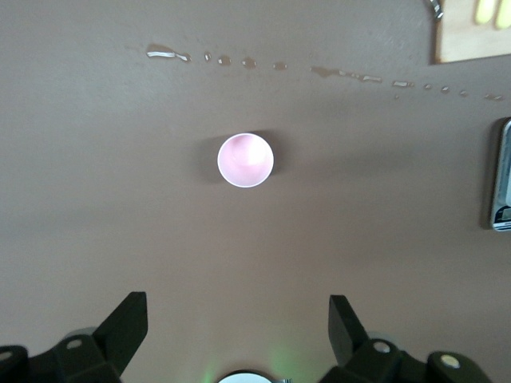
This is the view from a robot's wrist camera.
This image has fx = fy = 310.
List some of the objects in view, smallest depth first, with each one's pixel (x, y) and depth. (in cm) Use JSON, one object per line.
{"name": "wooden cutting board", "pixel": [459, 37], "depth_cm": 45.4}
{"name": "pink cup", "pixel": [244, 159], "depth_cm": 50.5}

